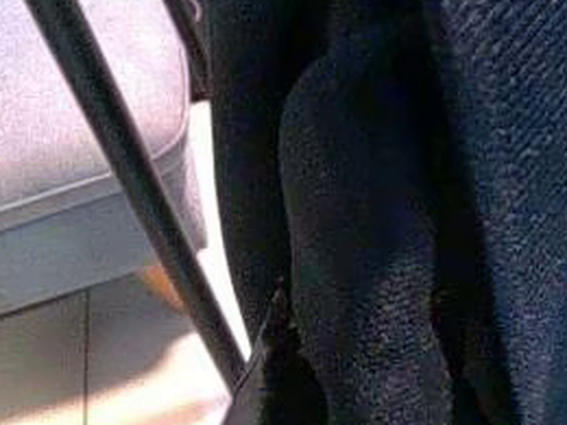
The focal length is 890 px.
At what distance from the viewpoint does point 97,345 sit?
1.11 m

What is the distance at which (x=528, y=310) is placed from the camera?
0.241 feet

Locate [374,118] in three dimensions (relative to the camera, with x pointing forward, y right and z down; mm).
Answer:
(70, 7, -7)

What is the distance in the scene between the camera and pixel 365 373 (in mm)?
64

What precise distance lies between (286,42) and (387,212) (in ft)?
0.09

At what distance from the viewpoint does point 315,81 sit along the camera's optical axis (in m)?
0.07

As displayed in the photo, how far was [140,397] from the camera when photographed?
1.04m

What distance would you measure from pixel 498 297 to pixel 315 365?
0.050 feet

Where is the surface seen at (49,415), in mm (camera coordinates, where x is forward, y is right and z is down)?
(1058, -283, 245)

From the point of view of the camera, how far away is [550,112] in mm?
71

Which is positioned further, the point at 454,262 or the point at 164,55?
the point at 164,55

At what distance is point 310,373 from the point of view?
0.07m

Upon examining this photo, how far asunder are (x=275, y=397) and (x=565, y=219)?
0.095 feet

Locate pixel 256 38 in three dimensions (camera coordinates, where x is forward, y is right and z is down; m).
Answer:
(0.090, -0.003, -0.018)

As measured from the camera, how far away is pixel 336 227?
0.224 ft

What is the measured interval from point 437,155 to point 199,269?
0.39m

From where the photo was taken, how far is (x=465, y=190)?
0.07 metres

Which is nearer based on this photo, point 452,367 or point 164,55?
point 452,367
